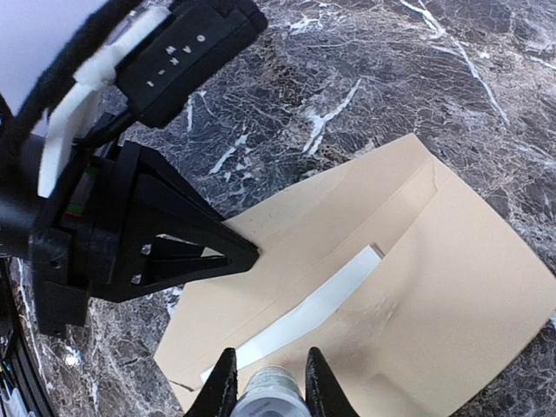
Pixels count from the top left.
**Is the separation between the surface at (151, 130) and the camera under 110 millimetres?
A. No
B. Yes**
A

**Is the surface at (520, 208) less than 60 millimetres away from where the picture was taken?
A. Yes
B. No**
B

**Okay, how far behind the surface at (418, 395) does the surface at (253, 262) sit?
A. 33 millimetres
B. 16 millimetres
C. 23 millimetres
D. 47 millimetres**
D

